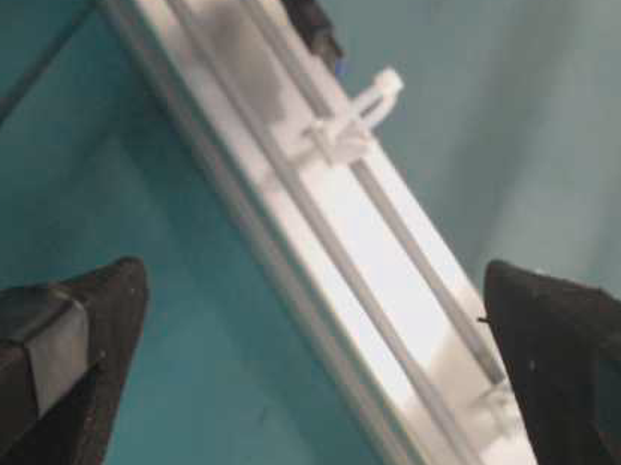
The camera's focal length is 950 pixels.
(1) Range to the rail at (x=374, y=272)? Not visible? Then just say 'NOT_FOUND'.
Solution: It's about 35.6 cm away.
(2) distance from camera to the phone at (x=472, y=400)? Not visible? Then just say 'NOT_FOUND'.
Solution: NOT_FOUND
